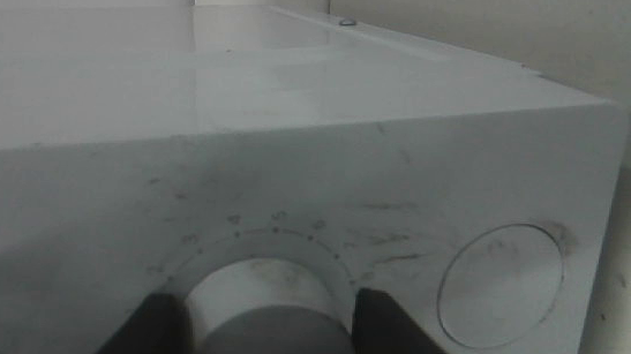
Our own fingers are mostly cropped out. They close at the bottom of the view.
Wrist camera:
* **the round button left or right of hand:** Right.
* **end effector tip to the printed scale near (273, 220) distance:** 2.4 centimetres.
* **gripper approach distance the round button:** 2.4 centimetres.
